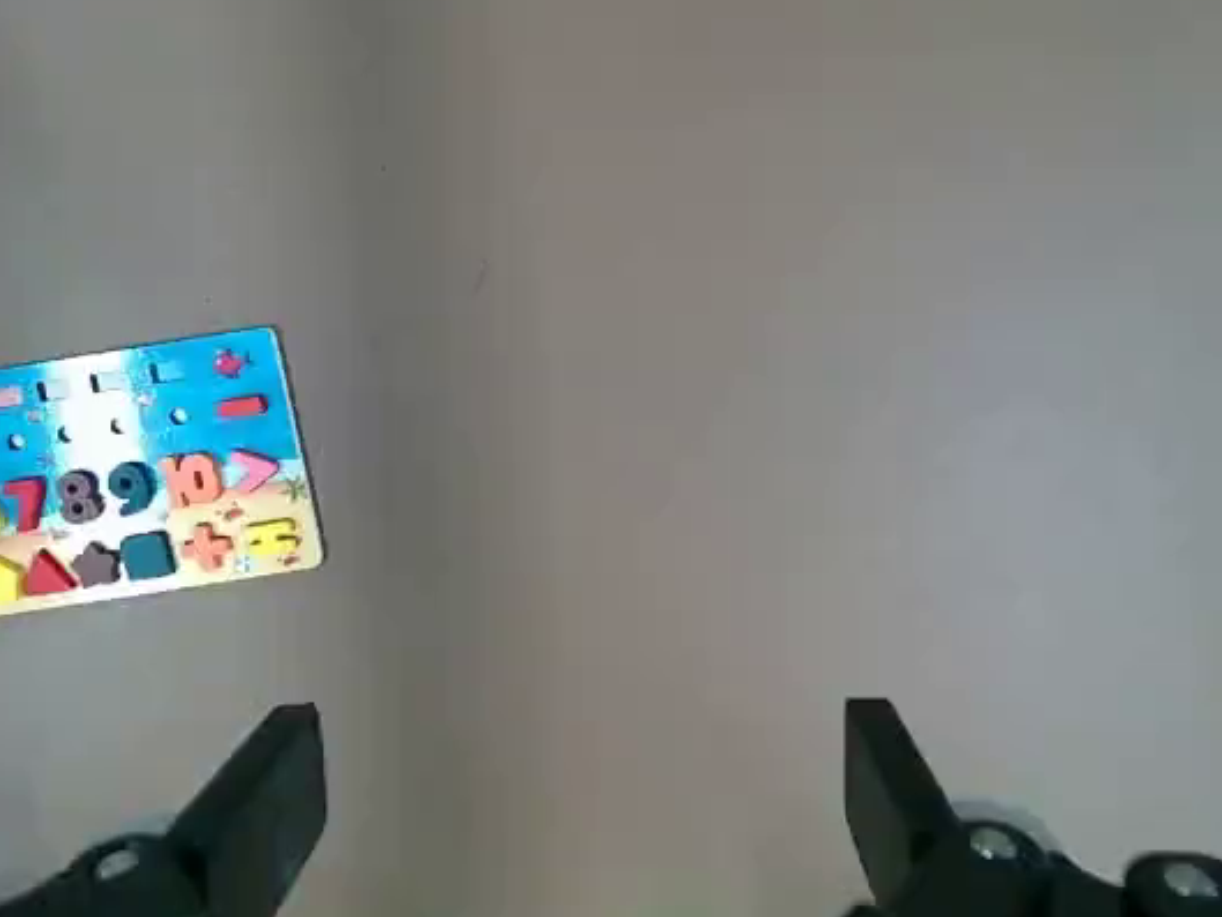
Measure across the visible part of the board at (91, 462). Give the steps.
True size ≈ 18.0 cm
Edge pixels: (74, 356), (113, 600)
Size in the image = √((113 − 74)² + (600 − 356)²) = 247 px
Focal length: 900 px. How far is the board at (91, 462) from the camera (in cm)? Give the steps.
Distance from the camera = focal length × true size ÷ size in the image = 900 × 18.0 ÷ 247 = 65.6 cm
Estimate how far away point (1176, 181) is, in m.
0.620
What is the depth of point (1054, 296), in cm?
63.1
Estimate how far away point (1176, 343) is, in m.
0.635
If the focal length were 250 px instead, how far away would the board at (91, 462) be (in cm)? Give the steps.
Distance from the camera = focal length × true size ÷ size in the image = 250 × 18.0 ÷ 247 = 18.2 cm
